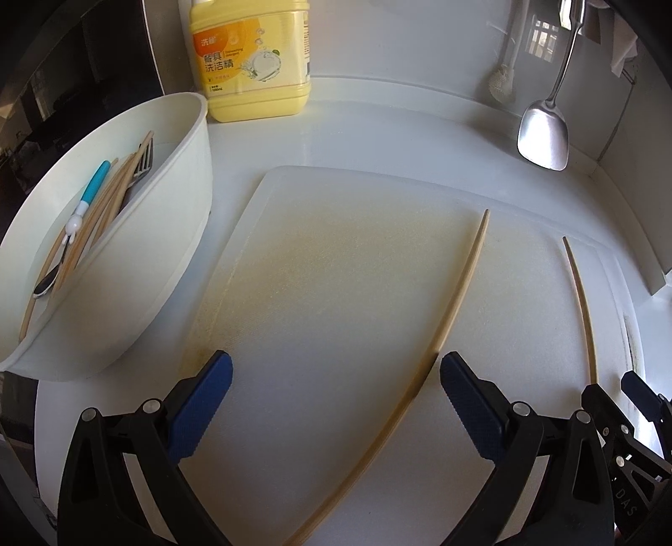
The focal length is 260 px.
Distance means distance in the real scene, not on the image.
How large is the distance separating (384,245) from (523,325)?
101 millimetres

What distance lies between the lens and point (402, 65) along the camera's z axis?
0.829ft

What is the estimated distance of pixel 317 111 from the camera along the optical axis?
282 mm

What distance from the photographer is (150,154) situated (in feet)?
0.613

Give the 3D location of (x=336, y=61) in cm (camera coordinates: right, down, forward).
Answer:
(0.0, -30.1, 25.8)

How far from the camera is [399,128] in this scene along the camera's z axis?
25.9 centimetres

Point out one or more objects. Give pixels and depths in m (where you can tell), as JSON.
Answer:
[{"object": "white board", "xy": [336, 273], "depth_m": 0.142}, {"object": "white tub", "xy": [126, 261], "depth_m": 0.087}, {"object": "blue-handled spoon", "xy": [94, 182]}]

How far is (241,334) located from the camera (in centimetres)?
12.3

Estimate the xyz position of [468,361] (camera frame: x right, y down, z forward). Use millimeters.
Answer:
(68, 41, 115)

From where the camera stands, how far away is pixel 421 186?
18.5 cm

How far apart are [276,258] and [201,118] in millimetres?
101

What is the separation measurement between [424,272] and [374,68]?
1.023 feet

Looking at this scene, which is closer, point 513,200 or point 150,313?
point 150,313

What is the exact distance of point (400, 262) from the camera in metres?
0.146

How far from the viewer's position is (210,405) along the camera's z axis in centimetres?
8.3

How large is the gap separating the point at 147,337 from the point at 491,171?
1.117 feet

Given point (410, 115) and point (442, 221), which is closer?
point (442, 221)

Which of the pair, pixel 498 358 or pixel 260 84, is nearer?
pixel 498 358
